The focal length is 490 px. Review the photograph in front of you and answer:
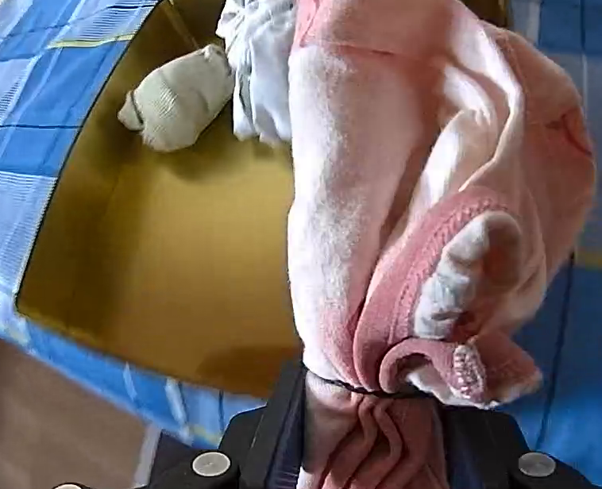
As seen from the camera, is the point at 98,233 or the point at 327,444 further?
the point at 98,233

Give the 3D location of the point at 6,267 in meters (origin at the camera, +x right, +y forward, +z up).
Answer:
(-0.263, 0.376, -0.022)

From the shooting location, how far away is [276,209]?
0.306 meters

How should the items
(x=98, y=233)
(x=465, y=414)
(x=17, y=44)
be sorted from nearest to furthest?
(x=465, y=414) → (x=98, y=233) → (x=17, y=44)

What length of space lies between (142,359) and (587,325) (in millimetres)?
261

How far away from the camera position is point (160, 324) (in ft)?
0.994

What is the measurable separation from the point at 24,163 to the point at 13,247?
91mm

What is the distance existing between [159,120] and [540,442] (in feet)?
1.033

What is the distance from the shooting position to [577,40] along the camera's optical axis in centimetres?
27.2

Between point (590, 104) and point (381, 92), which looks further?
point (590, 104)

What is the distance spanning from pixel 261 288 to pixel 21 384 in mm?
843

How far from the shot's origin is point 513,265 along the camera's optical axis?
8.0 centimetres

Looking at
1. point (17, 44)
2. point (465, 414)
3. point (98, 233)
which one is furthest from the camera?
point (17, 44)

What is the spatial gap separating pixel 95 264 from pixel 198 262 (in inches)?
3.56

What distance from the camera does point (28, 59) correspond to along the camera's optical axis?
1.667 feet

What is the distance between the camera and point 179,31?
15.17 inches

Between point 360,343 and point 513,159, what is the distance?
0.147ft

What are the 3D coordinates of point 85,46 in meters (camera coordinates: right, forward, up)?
(-0.242, 0.465, 0.210)

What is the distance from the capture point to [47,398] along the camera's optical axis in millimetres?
825

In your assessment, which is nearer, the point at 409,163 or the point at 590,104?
the point at 409,163

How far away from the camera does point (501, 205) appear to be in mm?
79

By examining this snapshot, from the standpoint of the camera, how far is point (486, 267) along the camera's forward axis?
81mm

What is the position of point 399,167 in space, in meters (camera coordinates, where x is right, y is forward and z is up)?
(0.019, 0.093, 0.015)
